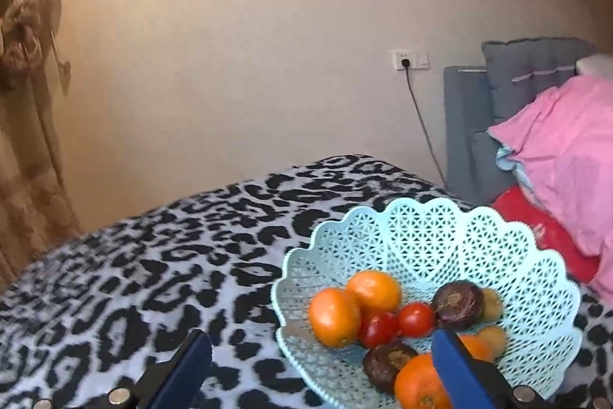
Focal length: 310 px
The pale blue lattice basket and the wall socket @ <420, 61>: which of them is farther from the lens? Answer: The wall socket
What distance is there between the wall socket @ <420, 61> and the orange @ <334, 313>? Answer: Around 132.4 cm
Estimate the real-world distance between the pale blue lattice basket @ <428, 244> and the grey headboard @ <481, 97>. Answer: Around 123.2 cm
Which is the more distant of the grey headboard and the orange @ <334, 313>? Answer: The grey headboard
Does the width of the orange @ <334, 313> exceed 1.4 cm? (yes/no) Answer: Yes
